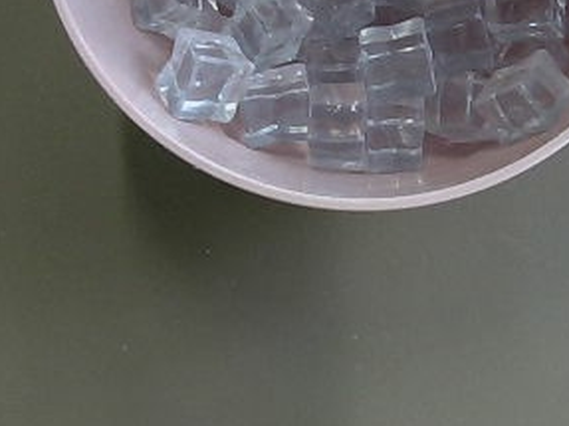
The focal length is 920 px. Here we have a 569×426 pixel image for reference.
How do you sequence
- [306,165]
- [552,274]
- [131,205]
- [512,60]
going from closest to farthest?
1. [512,60]
2. [306,165]
3. [552,274]
4. [131,205]

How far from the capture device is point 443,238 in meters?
0.36

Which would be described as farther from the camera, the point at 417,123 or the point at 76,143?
the point at 76,143

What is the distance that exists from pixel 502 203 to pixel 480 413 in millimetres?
82

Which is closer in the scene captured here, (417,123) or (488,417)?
(417,123)

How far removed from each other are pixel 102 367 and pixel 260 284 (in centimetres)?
7.0

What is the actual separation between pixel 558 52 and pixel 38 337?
0.23 meters

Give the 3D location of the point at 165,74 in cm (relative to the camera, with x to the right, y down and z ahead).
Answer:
(-3.8, -4.5, 30.3)

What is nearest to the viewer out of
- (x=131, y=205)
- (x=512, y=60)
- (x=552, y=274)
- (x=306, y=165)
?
(x=512, y=60)

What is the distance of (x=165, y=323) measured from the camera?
370 mm

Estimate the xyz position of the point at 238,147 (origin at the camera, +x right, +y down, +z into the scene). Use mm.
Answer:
(-15, -22, 312)

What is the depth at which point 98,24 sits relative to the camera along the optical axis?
0.29 m

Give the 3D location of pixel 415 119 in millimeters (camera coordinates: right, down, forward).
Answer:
(44, -32, 309)

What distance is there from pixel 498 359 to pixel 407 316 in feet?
0.13

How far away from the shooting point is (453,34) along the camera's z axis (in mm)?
297

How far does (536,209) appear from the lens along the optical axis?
0.35 m

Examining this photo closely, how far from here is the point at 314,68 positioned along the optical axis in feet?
1.02

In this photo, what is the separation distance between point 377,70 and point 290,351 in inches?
4.73

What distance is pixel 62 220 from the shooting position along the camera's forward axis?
377 mm

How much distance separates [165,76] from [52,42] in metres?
0.10

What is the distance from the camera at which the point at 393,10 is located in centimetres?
30.4

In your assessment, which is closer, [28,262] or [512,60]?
[512,60]

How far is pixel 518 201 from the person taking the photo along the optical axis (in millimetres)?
352
